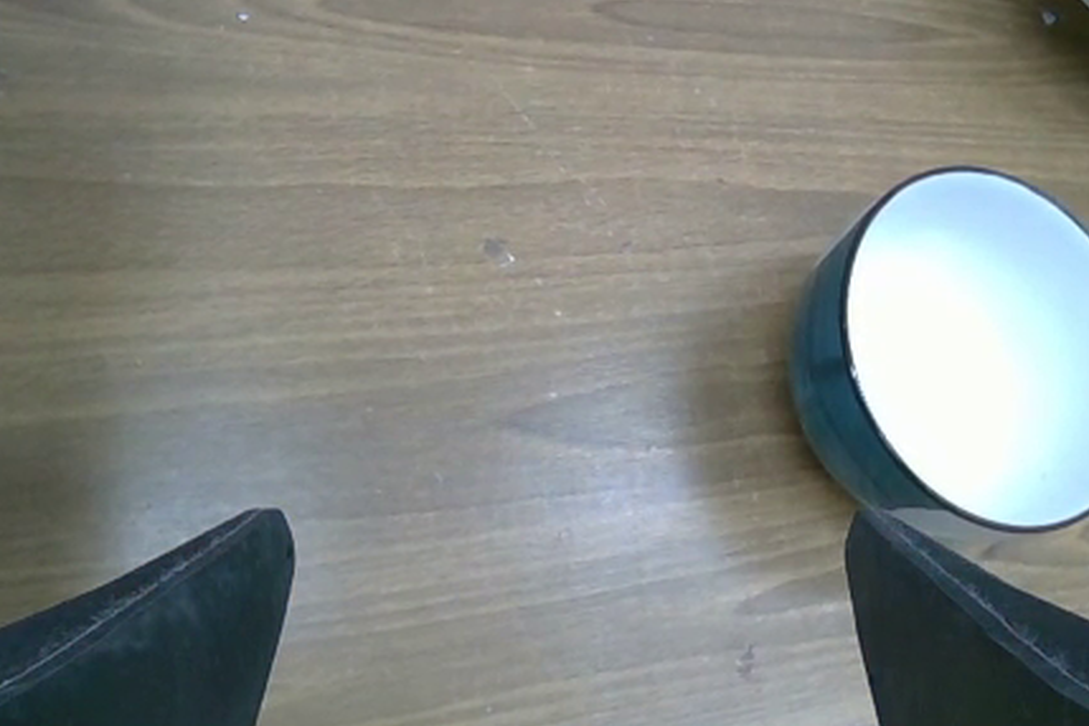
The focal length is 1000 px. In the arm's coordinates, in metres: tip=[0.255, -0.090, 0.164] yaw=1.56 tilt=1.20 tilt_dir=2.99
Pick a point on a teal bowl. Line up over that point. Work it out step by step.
Teal bowl: pixel (996, 349)
Where the gripper would land: (422, 622)
Offset right in the image ≈ 0.184 m
Offset up in the image ≈ 0.092 m
Image right, in the arm's axes = (cos(yaw), sin(yaw)) = (cos(1.56), sin(1.56)) = (0.011, 1.000)
Image up, in the arm's axes = (-sin(yaw), cos(yaw)) = (-1.000, 0.011)
Move = offset right × image right + offset up × image up = 0.184 × (0.011, 1.000) + 0.092 × (-1.000, 0.011) = (-0.090, 0.185) m
Target = tip + move = (0.255, -0.090) + (-0.090, 0.185) = (0.165, 0.095) m
Length of the move = √((-0.090)² + 0.185²) = 0.206 m
Lined up before the move (within 0.02 m)? 0.206 ≥ 0.02, so no
